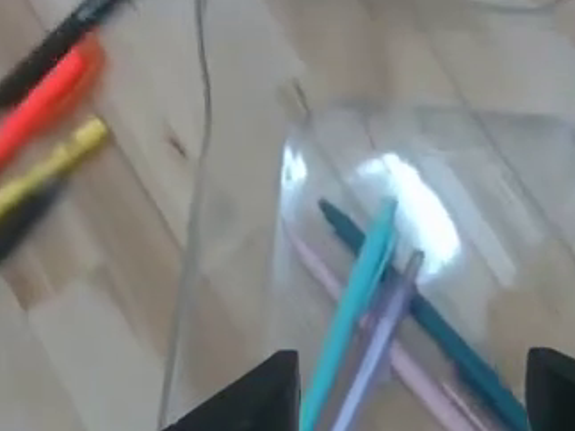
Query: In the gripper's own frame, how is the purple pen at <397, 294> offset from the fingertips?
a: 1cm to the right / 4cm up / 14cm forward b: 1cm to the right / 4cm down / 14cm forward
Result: b: 1cm to the right / 4cm down / 14cm forward
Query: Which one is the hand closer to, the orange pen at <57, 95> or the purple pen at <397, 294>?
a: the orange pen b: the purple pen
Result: b: the purple pen
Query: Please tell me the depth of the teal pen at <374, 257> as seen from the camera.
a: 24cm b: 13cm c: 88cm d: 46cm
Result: a: 24cm
